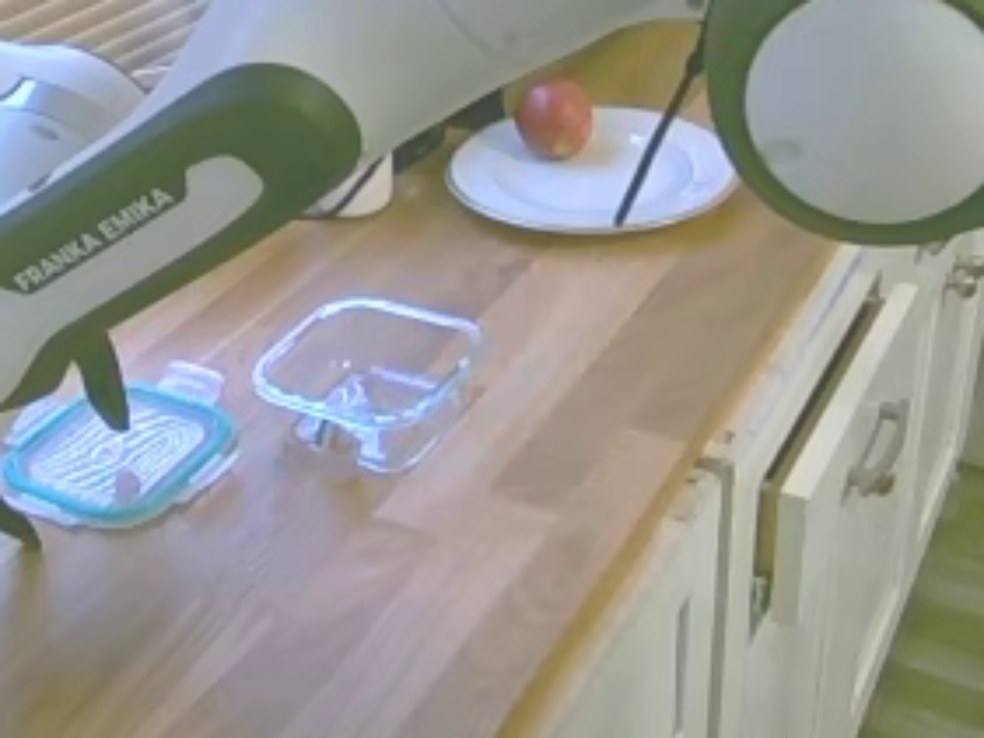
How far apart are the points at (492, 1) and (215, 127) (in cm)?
10.4
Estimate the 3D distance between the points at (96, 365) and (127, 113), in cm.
25.8
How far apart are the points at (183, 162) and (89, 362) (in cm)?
38.0
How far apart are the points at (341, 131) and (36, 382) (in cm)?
18.5
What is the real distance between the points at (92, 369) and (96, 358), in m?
0.007
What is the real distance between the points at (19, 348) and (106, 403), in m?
0.313
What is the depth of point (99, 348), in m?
0.838
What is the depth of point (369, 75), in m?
0.479
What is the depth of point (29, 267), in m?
0.524
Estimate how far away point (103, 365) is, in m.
0.845
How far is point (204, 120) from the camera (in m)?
0.477
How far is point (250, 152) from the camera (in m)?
0.479
